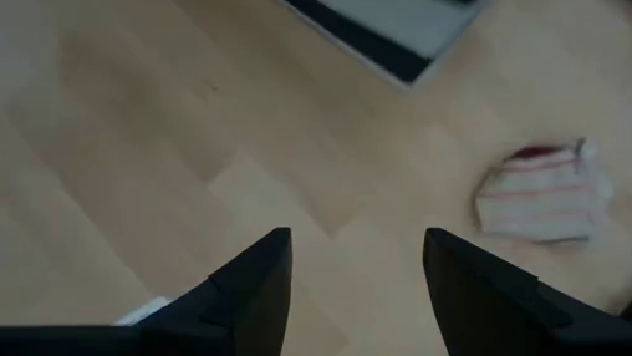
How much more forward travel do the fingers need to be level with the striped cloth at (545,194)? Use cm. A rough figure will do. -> To be level with the striped cloth at (545,194), the gripper must still advance 21 cm.
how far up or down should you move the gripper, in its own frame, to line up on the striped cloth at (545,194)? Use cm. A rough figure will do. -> The up/down move of the end effector in its own frame that lines it up with the striped cloth at (545,194) is 8 cm down.
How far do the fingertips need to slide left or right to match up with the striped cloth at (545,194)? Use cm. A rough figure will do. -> The off-center distance of the striped cloth at (545,194) from the gripper centerline is 17 cm to the right.
